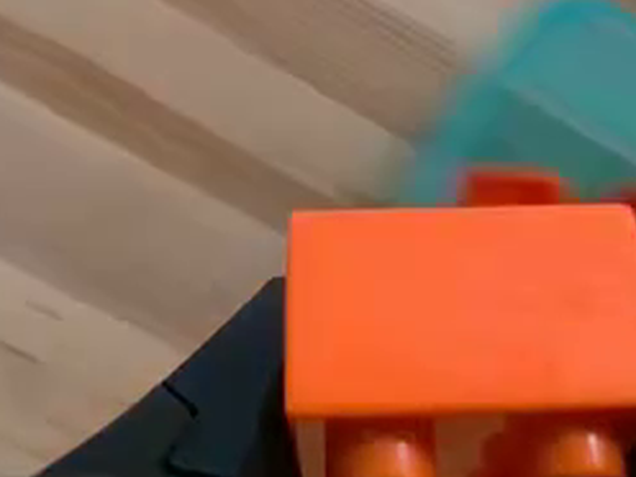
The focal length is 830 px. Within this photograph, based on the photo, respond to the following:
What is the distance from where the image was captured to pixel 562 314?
0.236 ft

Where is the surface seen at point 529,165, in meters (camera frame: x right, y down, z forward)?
(0.069, -0.024, 0.268)

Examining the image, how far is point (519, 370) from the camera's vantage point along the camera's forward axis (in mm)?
70

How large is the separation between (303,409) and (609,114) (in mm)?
231

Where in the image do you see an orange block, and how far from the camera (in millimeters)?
[475, 347], 71 millimeters

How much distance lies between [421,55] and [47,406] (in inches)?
6.11

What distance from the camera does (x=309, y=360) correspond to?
72 mm

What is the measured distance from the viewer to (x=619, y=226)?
0.075 metres

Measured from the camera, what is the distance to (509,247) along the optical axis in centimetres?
7.6

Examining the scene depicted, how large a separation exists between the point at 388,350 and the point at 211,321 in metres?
0.187

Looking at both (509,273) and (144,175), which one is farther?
(144,175)

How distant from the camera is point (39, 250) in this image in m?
0.245

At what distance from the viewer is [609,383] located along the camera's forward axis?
69mm

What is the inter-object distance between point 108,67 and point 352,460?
0.200 m

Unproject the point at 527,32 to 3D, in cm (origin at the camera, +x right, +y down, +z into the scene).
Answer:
(6.9, -6.8, 26.7)

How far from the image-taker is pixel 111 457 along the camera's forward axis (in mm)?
65

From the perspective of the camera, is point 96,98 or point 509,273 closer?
point 509,273

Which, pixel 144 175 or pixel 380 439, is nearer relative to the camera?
pixel 380 439
